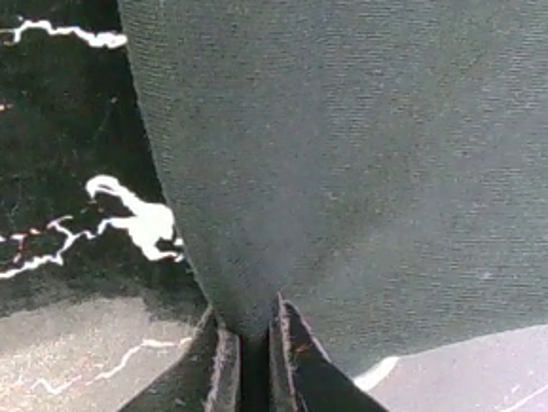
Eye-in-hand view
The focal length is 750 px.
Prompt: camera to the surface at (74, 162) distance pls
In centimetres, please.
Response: 13.1 centimetres

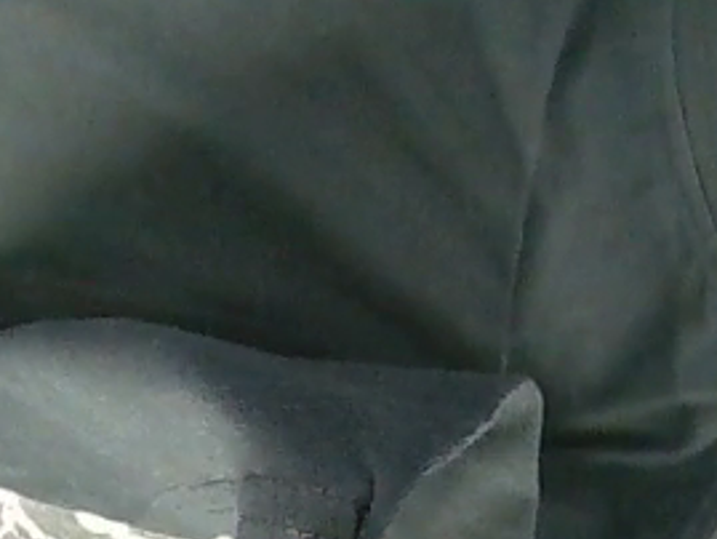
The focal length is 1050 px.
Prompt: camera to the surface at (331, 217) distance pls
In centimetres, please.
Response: 27.2 centimetres

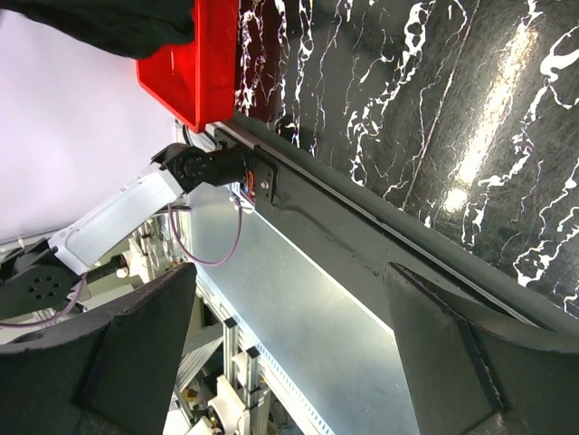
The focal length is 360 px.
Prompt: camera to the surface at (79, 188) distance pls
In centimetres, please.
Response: 81.0 centimetres

